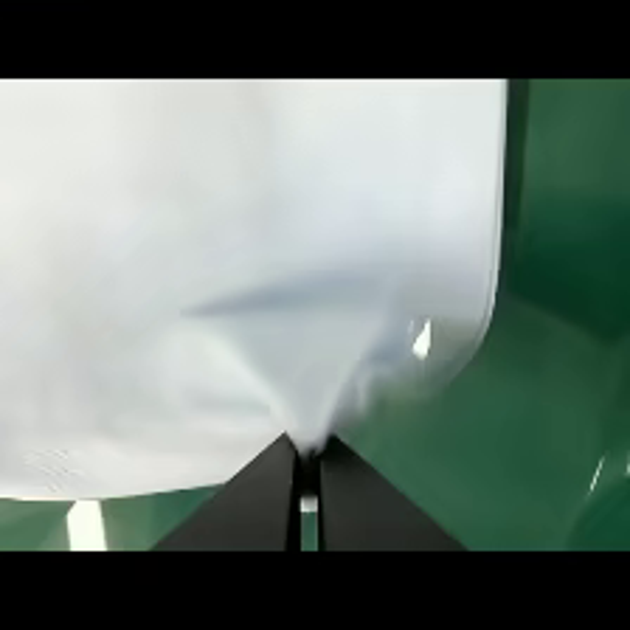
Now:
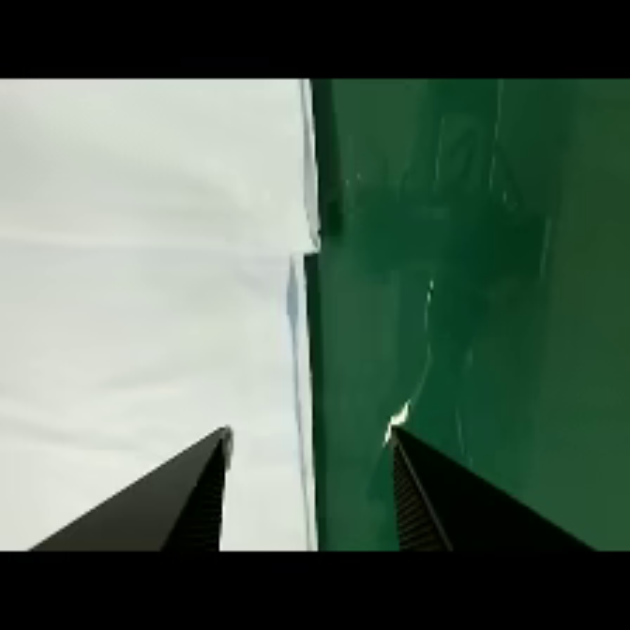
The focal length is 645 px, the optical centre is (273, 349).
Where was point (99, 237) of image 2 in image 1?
out of view
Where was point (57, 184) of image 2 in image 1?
out of view
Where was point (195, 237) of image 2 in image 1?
out of view
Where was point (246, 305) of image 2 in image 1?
out of view
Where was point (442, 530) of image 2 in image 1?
on the gripper
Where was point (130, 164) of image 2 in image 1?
out of view
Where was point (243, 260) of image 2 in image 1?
out of view
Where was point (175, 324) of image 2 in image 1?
out of view
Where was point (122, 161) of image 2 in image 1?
out of view
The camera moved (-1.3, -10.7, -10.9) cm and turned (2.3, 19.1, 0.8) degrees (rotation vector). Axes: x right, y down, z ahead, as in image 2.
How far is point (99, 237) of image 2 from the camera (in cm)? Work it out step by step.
Same point in image 1: out of view, so can't triangulate
Depth by eye: about 27.6 cm
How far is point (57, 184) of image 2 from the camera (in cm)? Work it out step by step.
Same point in image 1: out of view, so can't triangulate
Depth by eye: about 26.9 cm
